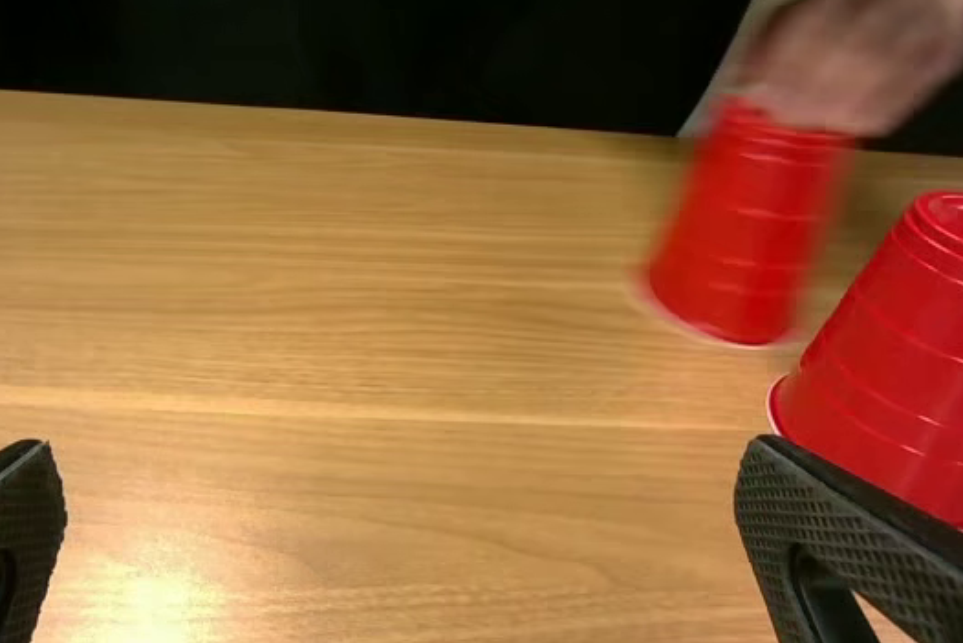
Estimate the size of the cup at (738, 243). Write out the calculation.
Real size ~ 11.4 cm
Edges: (707, 334), (779, 127)
Size in the image = sqrt((779 - 707)**2 + (334 - 127)**2) = 219 px
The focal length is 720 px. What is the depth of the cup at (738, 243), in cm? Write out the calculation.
Depth = focal length * real size / size in the image = 720 * 11.4 / 219 = 37.5 cm
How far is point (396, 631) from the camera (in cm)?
23.1
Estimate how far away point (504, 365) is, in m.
0.348
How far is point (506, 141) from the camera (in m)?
0.587
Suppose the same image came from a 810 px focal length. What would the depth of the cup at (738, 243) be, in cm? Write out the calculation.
Depth = focal length * real size / size in the image = 810 * 11.4 / 219 = 42.2 cm
